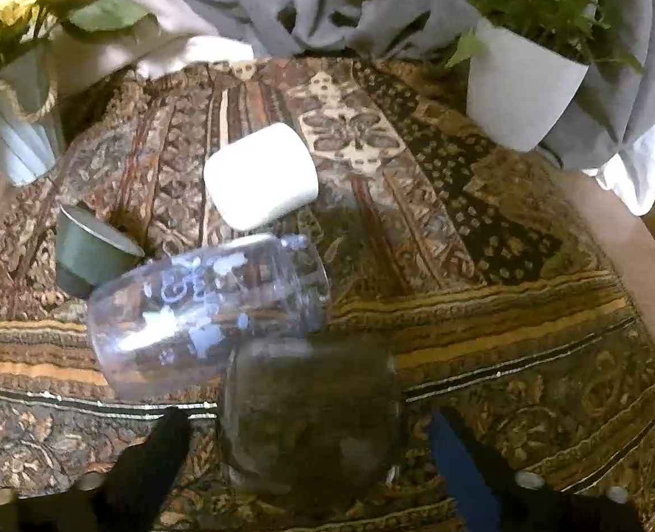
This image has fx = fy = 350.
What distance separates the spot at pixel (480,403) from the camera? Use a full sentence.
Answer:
The spot at pixel (480,403) sits 19.1 centimetres from the camera.
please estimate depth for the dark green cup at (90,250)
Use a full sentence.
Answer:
The z-distance from the camera to the dark green cup at (90,250) is 18.5 centimetres.
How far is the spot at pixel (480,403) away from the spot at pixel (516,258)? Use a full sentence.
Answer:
The spot at pixel (516,258) lies at a distance from the spot at pixel (480,403) of about 13.6 centimetres.
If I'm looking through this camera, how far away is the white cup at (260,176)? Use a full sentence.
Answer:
Seen from the camera, the white cup at (260,176) lies at a depth of 22.6 centimetres.
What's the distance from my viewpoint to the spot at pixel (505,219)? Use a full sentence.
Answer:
From the viewpoint of this photo, the spot at pixel (505,219) is 29.4 centimetres away.
